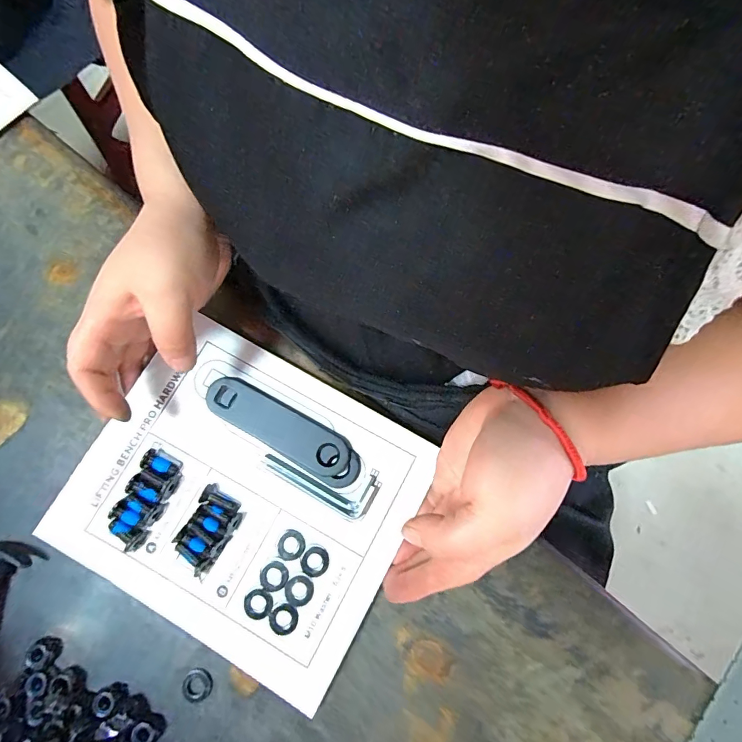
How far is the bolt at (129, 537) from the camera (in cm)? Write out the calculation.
Endpoints: (108, 525), (146, 541)
Real size ≈ 2.8 cm
Size in pixels = √((146 − 108)² + (541 − 525)²) = 41 px
Focal length ≈ 420 px
Depth = focal length × real size / size in pixels = 420 × 2.8 / 41 = 28.7 cm
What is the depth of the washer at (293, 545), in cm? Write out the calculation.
Endpoints: (291, 529), (291, 561)
Real size ≈ 2.2 cm
Size in pixels = 561 − 529 = 32 px
Depth = focal length × real size / size in pixels = 420 × 2.2 / 32 = 28.9 cm
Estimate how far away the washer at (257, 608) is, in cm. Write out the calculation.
Endpoints: (259, 588), (259, 620)
Real size ≈ 2.1 cm
Size in pixels = 620 − 588 = 32 px
Depth = focal length × real size / size in pixels = 420 × 2.1 / 32 = 27.6 cm
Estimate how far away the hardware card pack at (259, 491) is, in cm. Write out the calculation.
Endpoints: (102, 429), (370, 607)
Real size ≈ 22.7 cm
Size in pixels = √((370 − 102)² + (607 − 429)²) = 322 px
Depth = focal length × real size / size in pixels = 420 × 22.7 / 322 = 29.6 cm
